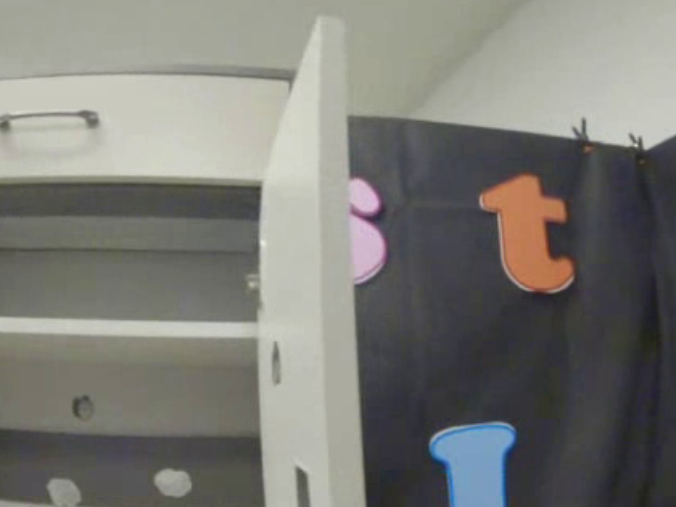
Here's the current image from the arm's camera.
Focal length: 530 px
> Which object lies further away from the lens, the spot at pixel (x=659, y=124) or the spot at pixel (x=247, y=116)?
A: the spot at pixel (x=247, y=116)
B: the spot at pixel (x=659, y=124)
B
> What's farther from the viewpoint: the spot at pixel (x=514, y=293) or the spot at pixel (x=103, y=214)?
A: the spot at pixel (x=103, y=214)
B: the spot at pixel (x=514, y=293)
B
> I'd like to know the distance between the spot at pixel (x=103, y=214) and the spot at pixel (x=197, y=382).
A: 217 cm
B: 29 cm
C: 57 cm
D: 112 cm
B
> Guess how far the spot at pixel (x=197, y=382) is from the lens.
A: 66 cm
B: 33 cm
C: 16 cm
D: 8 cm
A
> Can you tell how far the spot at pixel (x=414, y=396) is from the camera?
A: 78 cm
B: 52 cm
A
